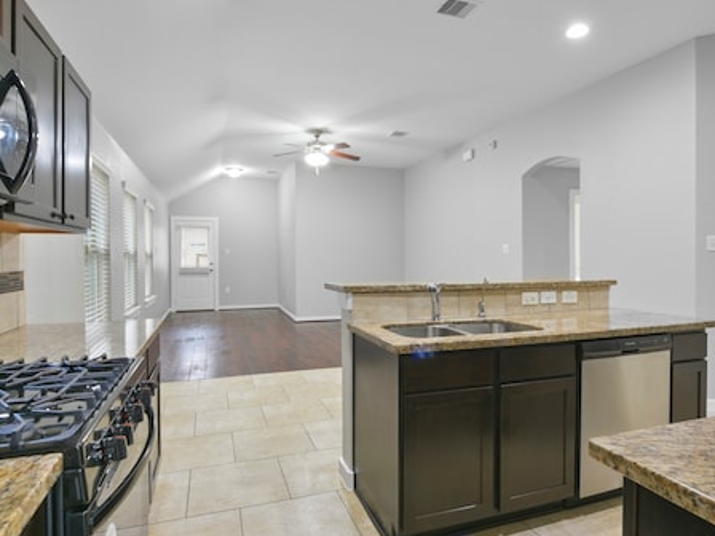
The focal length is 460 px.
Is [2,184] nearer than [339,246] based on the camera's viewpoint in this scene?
Yes

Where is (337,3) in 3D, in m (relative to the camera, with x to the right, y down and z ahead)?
(-0.13, -1.77, 3.03)

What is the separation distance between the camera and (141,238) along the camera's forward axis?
6402mm

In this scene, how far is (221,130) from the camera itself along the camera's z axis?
19.0 ft

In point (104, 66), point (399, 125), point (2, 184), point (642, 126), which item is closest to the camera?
point (2, 184)

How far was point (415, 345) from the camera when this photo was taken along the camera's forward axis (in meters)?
1.86

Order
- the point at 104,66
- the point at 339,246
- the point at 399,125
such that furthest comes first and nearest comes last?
the point at 339,246
the point at 399,125
the point at 104,66

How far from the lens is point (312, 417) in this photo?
3.60 metres

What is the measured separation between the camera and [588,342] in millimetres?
2166

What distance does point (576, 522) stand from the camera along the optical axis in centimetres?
218

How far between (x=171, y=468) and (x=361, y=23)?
320 centimetres

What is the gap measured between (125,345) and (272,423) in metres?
1.69

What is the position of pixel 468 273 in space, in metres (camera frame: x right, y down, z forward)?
(1.65, 0.07, 6.75)

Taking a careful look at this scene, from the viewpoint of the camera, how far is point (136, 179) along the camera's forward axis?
5895 mm

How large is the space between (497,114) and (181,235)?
7.15 metres

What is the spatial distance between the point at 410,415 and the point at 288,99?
155 inches

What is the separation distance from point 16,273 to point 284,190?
728cm

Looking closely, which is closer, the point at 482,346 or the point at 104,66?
the point at 482,346

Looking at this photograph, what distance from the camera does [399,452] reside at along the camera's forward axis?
75.2 inches

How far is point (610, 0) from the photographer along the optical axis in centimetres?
299

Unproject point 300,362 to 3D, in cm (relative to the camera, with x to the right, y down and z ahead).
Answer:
(-64, 108, 532)

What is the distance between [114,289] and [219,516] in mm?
3065
